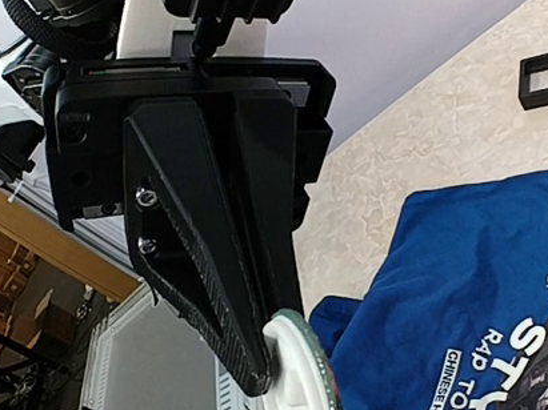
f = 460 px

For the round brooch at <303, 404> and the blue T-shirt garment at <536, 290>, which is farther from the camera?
The blue T-shirt garment
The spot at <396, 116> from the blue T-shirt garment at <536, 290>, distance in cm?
Approximately 35.4 cm
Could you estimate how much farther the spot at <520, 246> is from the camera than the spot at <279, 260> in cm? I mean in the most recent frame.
Approximately 24.9 cm
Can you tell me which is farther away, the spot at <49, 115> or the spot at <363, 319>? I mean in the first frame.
The spot at <363, 319>
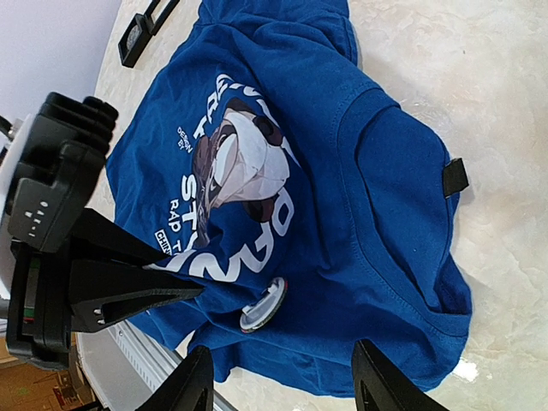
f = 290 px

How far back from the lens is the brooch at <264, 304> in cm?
Approximately 16.5 cm
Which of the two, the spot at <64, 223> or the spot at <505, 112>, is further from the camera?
The spot at <505, 112>
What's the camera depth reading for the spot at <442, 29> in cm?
Approximately 15.1 cm
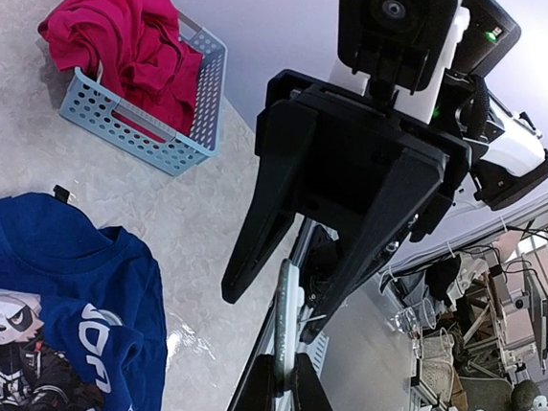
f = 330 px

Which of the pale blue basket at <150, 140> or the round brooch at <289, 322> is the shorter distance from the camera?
The round brooch
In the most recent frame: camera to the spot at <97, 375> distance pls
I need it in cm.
Approximately 19.9 cm
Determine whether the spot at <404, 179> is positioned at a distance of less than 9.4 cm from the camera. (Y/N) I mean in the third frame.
N
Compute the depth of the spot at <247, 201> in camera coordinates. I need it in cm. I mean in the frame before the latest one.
Approximately 16.6 cm
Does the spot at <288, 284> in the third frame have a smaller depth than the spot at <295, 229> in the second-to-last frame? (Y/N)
Y
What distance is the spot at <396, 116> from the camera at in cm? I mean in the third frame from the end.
Approximately 61.6 cm
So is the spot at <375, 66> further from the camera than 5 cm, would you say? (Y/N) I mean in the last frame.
Y
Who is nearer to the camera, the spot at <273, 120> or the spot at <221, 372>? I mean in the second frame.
The spot at <273, 120>
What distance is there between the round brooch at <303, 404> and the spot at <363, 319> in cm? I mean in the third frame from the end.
Approximately 30.2 cm
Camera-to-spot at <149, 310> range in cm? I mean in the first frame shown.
Approximately 81.8 cm
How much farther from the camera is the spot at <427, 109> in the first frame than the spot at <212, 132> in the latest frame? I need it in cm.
12.7 cm
